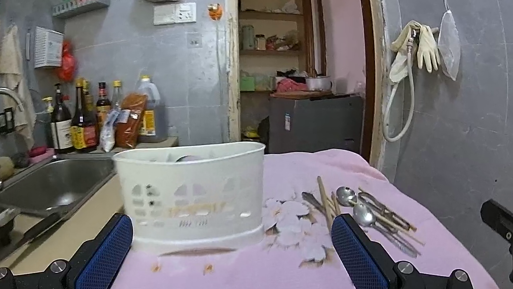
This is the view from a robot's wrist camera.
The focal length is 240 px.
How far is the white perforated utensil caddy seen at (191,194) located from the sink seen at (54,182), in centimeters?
67.0

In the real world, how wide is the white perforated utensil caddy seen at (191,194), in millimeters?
178

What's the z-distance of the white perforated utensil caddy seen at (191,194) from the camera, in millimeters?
264

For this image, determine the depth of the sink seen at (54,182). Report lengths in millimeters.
639

